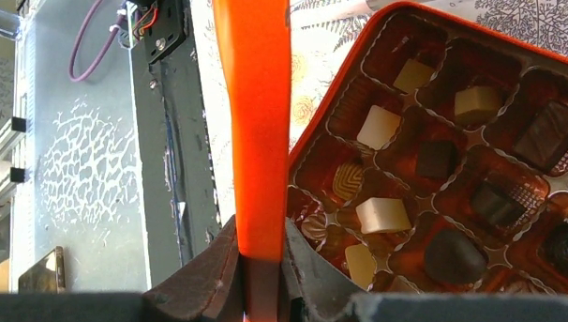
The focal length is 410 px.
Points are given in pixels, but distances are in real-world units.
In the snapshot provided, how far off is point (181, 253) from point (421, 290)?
259mm

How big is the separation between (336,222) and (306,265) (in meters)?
0.165

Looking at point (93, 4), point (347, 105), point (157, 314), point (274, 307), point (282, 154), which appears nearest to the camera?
point (157, 314)

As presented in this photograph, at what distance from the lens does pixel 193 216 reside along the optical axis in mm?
418

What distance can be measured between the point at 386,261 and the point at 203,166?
0.231 metres

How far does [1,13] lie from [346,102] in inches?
36.44

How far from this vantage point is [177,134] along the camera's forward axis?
0.456 m

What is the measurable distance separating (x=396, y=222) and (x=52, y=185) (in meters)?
0.609

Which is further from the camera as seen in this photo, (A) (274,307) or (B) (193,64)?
(B) (193,64)

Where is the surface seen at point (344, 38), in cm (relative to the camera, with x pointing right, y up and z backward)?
(4.8, 9.9, -33.5)

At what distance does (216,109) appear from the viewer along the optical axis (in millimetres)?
421

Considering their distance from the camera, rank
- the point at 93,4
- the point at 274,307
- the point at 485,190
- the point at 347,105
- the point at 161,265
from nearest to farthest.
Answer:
1. the point at 274,307
2. the point at 485,190
3. the point at 347,105
4. the point at 161,265
5. the point at 93,4

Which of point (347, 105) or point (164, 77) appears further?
point (164, 77)

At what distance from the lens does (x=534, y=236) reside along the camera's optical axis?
0.213m

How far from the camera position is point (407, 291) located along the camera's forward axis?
0.802 feet

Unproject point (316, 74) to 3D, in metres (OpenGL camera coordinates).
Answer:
(0.027, 0.073, -0.347)

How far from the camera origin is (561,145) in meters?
0.214

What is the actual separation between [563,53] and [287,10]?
9.40 inches

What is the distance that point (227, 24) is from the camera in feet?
0.208

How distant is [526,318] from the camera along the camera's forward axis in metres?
0.033

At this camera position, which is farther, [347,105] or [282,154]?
[347,105]

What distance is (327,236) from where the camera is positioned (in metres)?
0.266

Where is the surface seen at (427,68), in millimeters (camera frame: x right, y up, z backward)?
(91, 59, -264)
